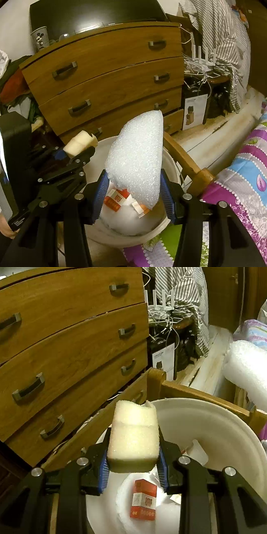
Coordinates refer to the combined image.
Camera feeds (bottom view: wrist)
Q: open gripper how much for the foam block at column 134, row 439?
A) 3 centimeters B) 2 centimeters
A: A
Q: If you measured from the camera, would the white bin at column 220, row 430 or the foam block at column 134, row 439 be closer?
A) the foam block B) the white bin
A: A
